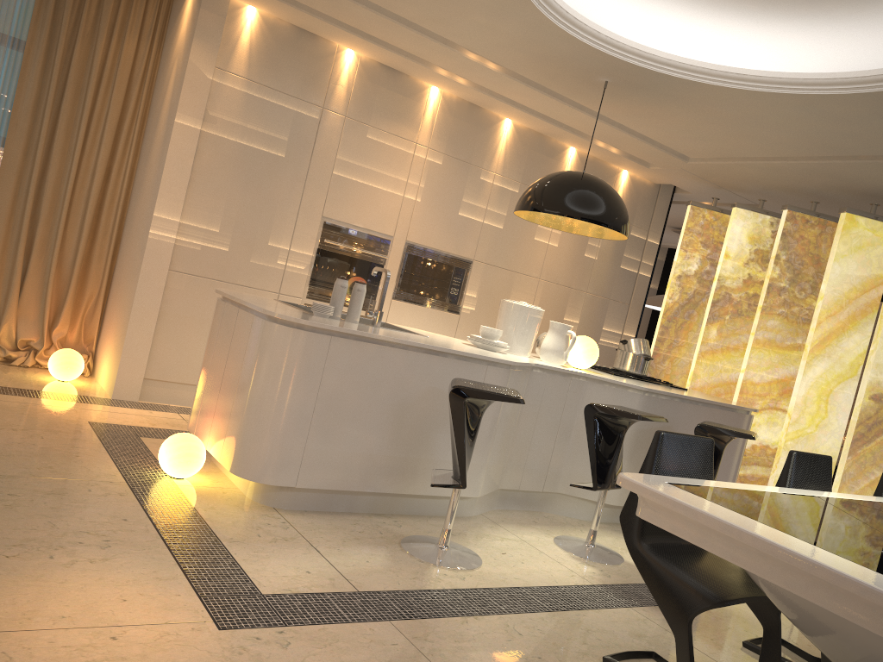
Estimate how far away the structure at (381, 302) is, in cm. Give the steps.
Edge pixels: (385, 268), (373, 324)
True size ≈ 30.6 cm
Size in the image = √((385 - 373)² + (324 - 268)²) = 57 px
Focal length ≈ 760 px
Distance from the camera = focal length × true size / size in the image = 760 × 30.6 / 57 = 408.0 cm
